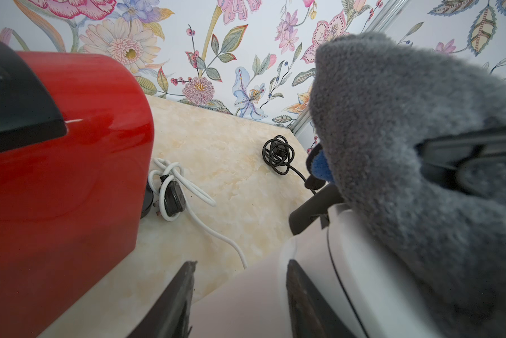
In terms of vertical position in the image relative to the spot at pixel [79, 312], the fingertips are further up.
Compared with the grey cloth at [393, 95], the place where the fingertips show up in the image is lower.
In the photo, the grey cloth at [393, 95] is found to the right of the gripper.
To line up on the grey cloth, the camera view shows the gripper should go up.
